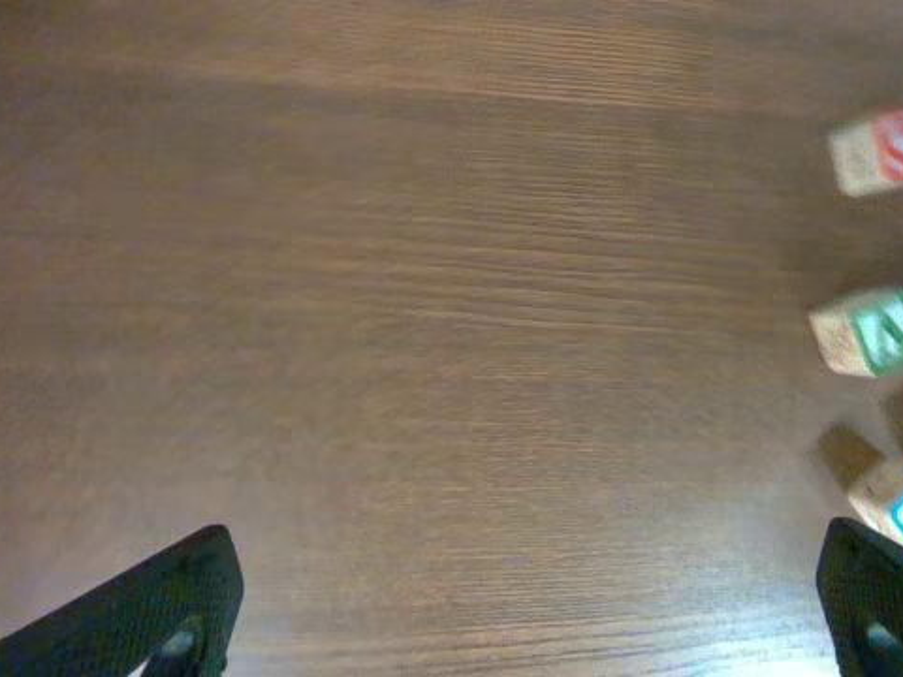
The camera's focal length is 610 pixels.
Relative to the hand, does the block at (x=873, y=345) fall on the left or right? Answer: right
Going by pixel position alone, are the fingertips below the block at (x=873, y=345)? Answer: yes
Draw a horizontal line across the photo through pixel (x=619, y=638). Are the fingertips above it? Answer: yes
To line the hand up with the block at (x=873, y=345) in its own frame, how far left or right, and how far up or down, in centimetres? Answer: right by 14.9 cm / down by 4.7 cm
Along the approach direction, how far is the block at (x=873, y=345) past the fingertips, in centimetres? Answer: 16.7 cm
